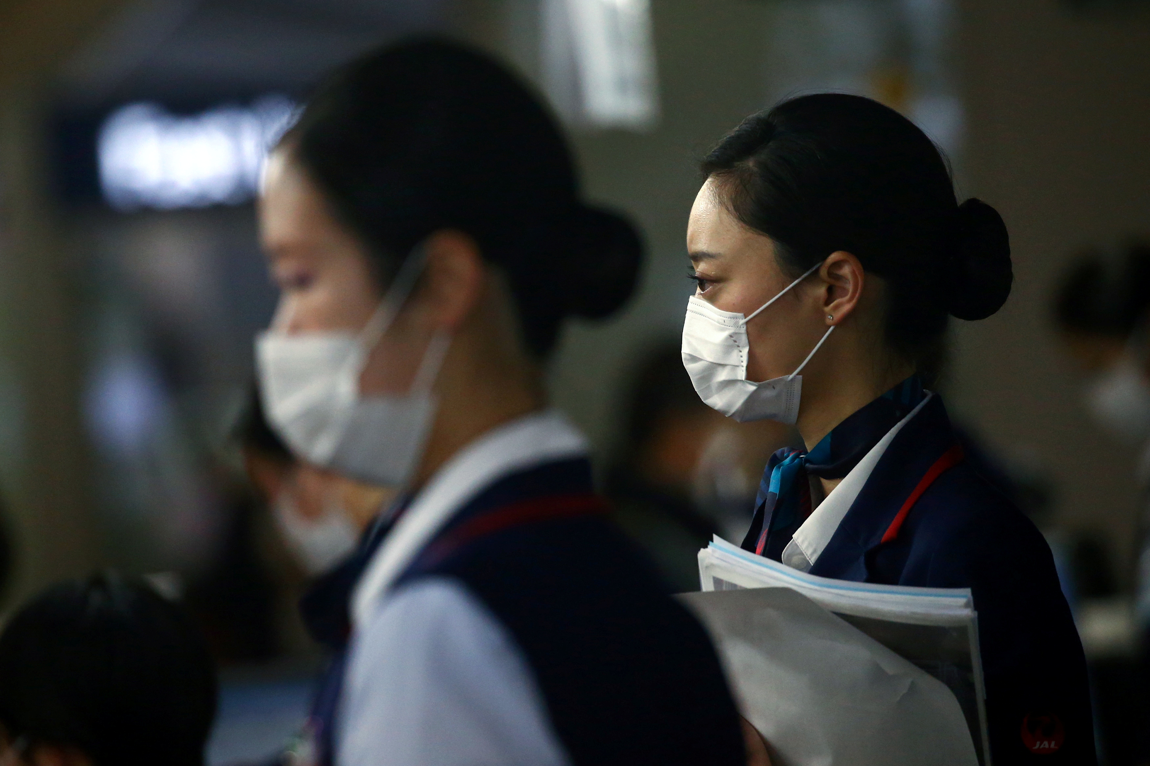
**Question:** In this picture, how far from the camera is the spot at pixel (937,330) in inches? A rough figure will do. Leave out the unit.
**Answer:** 46

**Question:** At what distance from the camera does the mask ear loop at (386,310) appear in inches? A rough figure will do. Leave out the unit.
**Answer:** 44

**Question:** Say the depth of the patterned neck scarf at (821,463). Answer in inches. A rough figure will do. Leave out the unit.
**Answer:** 47

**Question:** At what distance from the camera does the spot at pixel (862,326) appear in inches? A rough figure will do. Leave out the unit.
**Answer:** 46

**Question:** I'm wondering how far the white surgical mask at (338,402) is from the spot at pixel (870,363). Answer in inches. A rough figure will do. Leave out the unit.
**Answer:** 13

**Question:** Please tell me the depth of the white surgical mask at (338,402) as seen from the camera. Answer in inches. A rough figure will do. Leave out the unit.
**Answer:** 45

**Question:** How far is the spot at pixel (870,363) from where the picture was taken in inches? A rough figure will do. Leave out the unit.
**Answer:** 46

